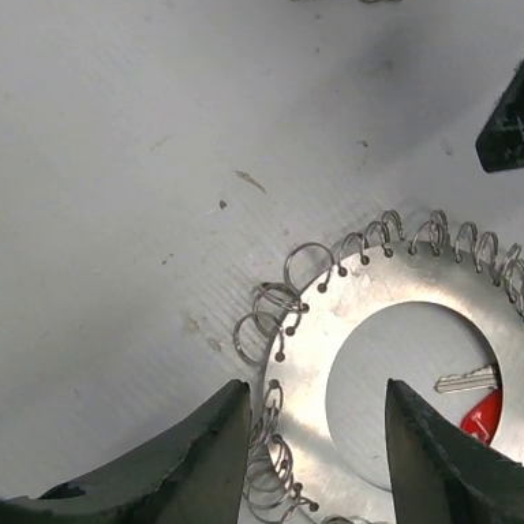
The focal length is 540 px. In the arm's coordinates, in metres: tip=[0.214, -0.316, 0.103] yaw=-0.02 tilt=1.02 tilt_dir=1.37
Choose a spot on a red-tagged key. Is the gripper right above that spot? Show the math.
Red-tagged key: at (481, 422)
Spot straight below the gripper: (269, 388)
Offset right in the picture ≈ 0.101 m
Offset up in the picture ≈ -0.016 m
Picture right, in the arm's axes = (cos(yaw), sin(yaw)) = (cos(-0.02), sin(-0.02)) = (1.000, -0.020)
Picture up, in the arm's axes = (-sin(yaw), cos(yaw)) = (0.020, 1.000)
Move = offset right * picture right + offset up * picture up = 0.101 * (1.000, -0.020) + (-0.016) * (0.020, 1.000) = (0.101, -0.018) m
Goal = tip + move = (0.214, -0.316) + (0.101, -0.018) = (0.315, -0.334) m
Length of the move = sqrt(0.101^2 + (-0.018)^2) = 0.103 m
Lined up (within 0.02 m)? 0.103 >= 0.02, so no
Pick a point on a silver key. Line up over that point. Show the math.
Silver key: at (485, 377)
Spot straight below the gripper: (269, 388)
Offset right in the picture ≈ 0.103 m
Offset up in the picture ≈ 0.005 m
Picture right, in the arm's axes = (cos(yaw), sin(yaw)) = (cos(-0.02), sin(-0.02)) = (1.000, -0.020)
Picture up, in the arm's axes = (-sin(yaw), cos(yaw)) = (0.020, 1.000)
Move = offset right * picture right + offset up * picture up = 0.103 * (1.000, -0.020) + 0.005 * (0.020, 1.000) = (0.103, 0.003) m
Goal = tip + move = (0.214, -0.316) + (0.103, 0.003) = (0.317, -0.313) m
Length of the move = sqrt(0.103^2 + 0.003^2) = 0.103 m
Lined up before moving (within 0.02 m)? 0.103 >= 0.02, so no
